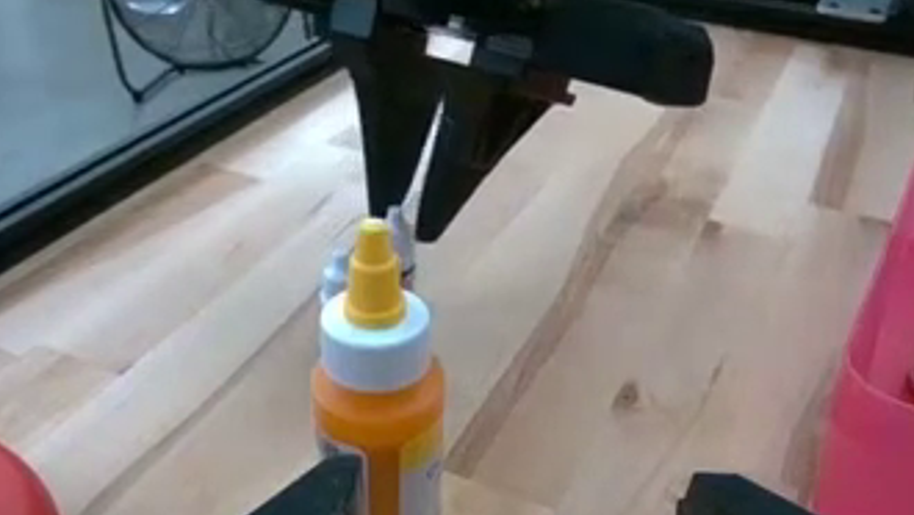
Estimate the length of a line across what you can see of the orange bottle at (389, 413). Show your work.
True size ≈ 3.3 cm
Edge pixels: (314, 413), (441, 413)
Apparent size = 441 − 314 = 127 px
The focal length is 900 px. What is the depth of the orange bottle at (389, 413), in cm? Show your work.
Depth = focal length × true size / apparent size = 900 × 3.3 / 127 = 23.4 cm
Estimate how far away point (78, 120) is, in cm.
247.9
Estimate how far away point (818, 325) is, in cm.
40.5
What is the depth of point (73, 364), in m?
0.372
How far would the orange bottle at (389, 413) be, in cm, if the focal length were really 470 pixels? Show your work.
Depth = focal length × true size / apparent size = 470 × 3.3 / 127 = 12.2 cm
